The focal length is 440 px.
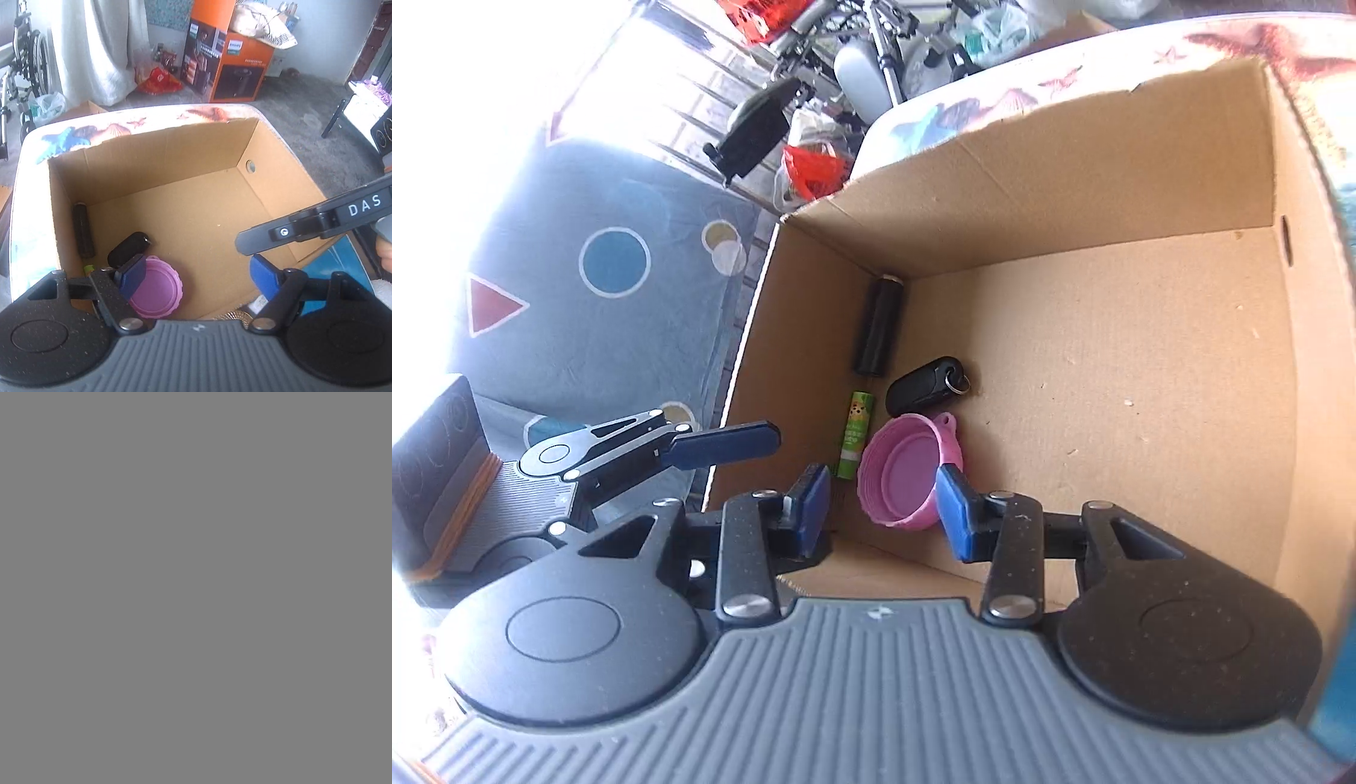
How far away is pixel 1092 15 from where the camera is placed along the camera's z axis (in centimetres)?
80.1

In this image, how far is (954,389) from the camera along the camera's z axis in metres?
0.294

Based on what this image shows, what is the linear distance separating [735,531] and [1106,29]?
4.071 ft

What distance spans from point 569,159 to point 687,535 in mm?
1461

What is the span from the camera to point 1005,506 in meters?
0.092

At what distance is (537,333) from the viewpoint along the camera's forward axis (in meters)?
0.993

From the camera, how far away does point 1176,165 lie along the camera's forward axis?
6.40 inches

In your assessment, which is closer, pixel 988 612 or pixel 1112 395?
pixel 988 612

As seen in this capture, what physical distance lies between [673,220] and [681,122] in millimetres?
411

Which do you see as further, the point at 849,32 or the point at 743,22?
the point at 849,32

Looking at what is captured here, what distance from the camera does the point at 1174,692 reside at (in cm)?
3.3

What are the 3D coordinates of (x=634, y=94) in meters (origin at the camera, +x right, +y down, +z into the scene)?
(-0.856, -0.947, 1.182)

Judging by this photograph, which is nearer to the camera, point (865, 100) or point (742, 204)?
point (865, 100)

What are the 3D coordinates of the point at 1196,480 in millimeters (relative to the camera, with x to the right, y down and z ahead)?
(159, 57, 181)

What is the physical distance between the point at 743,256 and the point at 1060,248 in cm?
136.4

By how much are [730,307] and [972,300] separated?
125.8cm

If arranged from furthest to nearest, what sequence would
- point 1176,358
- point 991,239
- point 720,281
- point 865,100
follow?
point 720,281
point 865,100
point 991,239
point 1176,358

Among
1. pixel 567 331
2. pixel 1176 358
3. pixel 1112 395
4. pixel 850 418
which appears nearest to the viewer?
pixel 1176 358

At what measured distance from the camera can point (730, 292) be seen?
1433 mm

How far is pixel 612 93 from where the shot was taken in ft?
3.685

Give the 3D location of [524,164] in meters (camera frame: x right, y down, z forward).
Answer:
(-1.060, -0.603, 0.919)

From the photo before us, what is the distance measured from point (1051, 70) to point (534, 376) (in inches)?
52.66

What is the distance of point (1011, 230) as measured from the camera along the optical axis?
262 mm
